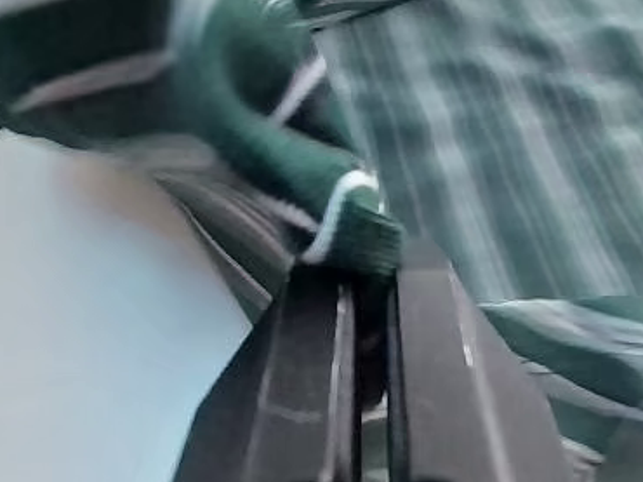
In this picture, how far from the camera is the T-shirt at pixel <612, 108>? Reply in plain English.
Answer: Close to 0.218 m.
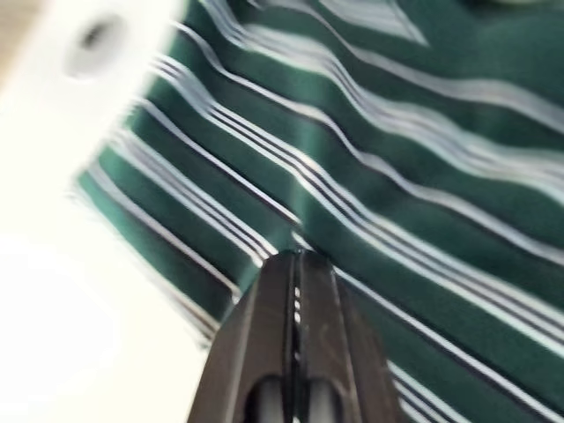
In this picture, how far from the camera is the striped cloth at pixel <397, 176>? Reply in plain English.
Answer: Close to 0.083 m.
